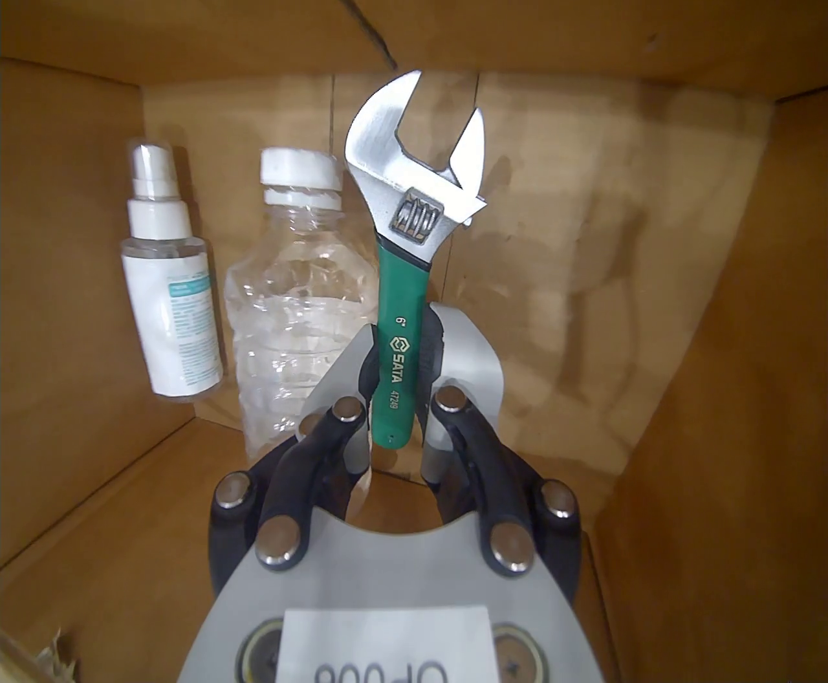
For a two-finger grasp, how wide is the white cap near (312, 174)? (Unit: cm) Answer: 2.1 centimeters
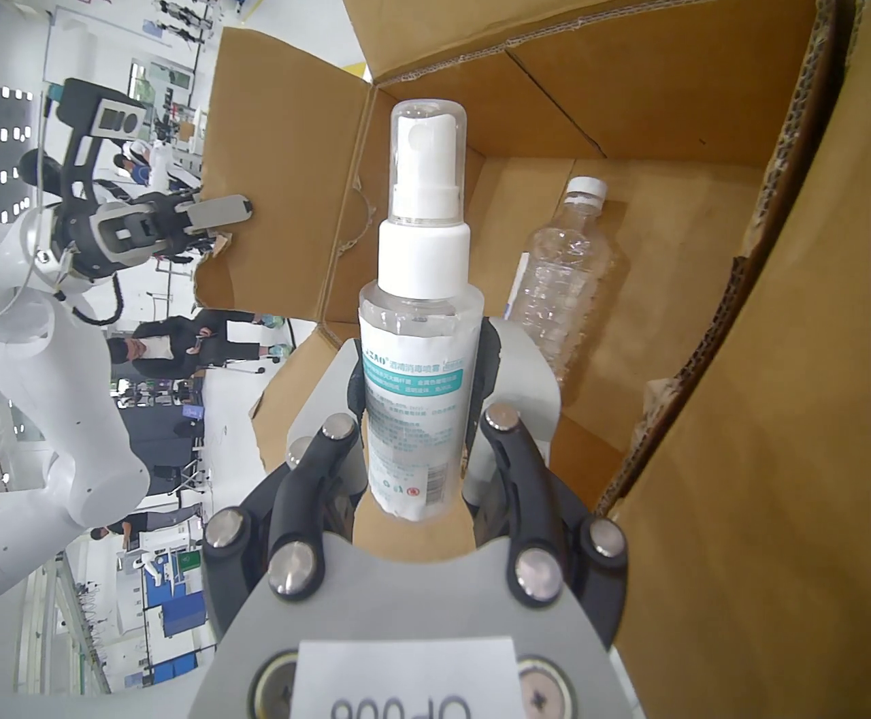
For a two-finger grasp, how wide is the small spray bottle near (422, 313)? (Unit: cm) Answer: 3.8 centimeters
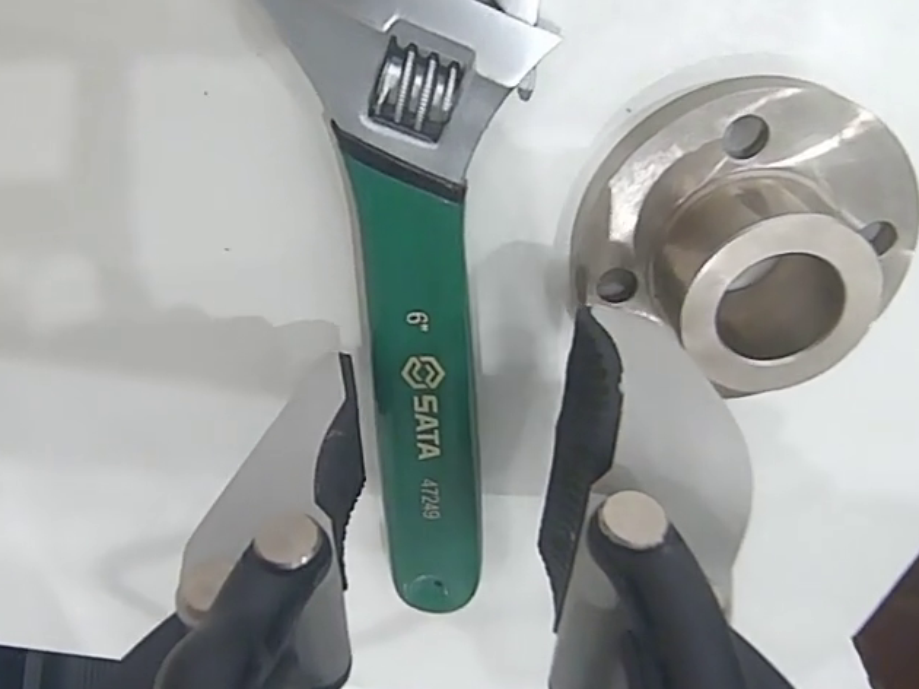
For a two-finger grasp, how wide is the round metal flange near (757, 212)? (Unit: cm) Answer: 4.7 centimeters
